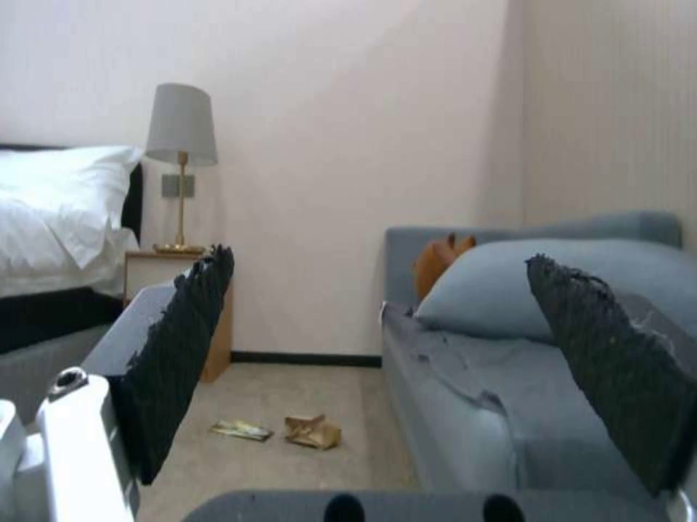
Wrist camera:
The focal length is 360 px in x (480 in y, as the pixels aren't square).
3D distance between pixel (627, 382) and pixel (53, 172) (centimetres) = 214
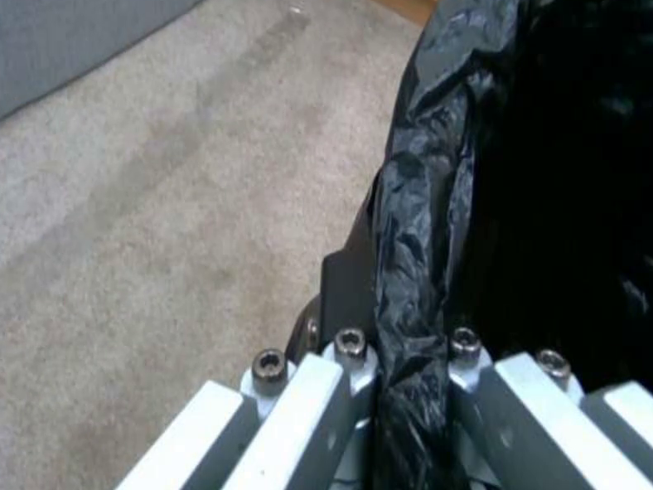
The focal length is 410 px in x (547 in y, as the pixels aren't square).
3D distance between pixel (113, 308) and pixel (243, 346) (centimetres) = 13
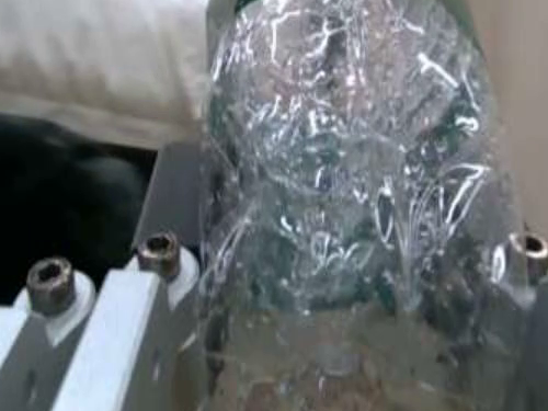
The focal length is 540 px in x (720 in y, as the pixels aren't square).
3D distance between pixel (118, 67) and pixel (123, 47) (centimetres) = 3
